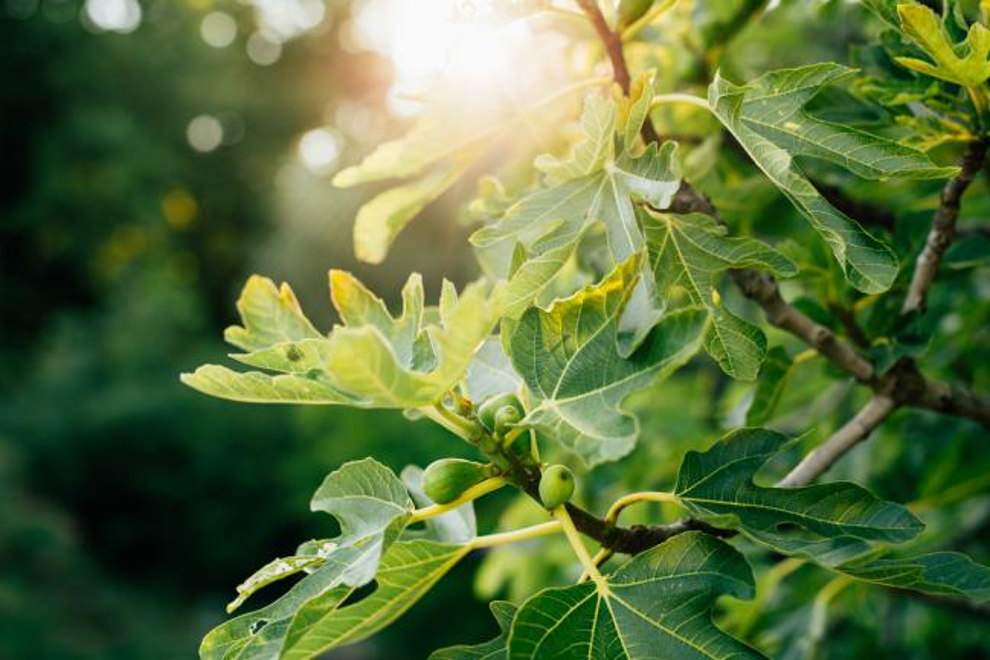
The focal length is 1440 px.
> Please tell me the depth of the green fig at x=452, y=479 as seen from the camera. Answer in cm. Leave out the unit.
71
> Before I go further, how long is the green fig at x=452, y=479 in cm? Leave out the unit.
4
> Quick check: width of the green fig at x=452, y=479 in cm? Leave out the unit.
2
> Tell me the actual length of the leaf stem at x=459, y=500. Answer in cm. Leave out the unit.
5
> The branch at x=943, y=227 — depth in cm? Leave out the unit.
84
